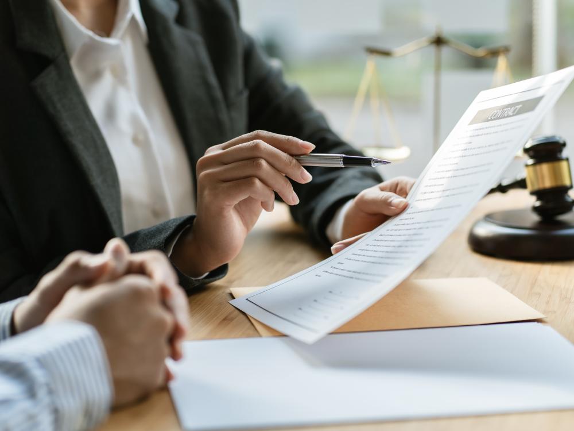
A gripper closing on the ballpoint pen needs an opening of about 1.3 centimetres.
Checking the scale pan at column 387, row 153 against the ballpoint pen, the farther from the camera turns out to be the scale pan.
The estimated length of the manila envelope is 27.6 centimetres.
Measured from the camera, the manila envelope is 88.7 centimetres away.
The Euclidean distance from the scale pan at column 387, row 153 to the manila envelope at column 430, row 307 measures 70.8 centimetres.
